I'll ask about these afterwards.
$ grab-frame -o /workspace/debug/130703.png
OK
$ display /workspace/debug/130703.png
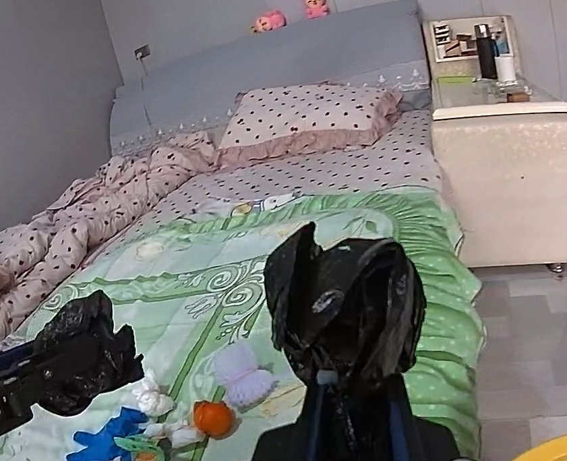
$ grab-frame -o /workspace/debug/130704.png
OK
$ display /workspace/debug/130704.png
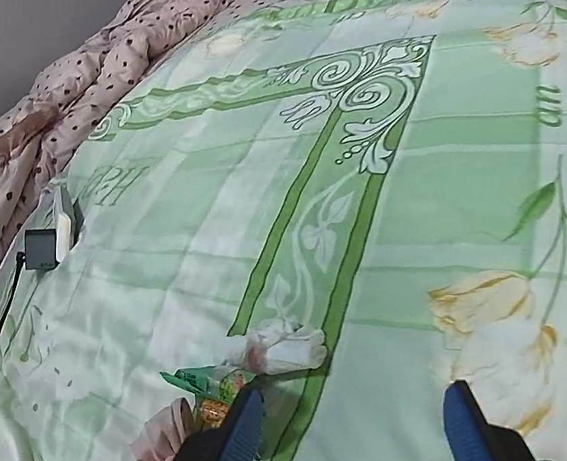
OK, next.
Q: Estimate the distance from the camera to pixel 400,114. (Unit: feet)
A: 1.3
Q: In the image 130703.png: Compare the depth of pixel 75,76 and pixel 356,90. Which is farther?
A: pixel 75,76
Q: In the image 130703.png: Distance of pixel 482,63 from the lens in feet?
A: 5.4
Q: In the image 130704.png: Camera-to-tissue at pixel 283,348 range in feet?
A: 0.9
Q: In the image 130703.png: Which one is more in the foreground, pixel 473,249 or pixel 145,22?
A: pixel 473,249
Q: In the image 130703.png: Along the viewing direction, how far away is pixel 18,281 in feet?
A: 4.1
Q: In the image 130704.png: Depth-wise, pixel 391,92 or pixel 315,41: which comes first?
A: pixel 391,92
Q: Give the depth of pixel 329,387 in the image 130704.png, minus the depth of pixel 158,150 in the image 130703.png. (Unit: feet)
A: -5.6
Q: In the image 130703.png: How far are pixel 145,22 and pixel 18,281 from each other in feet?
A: 6.8
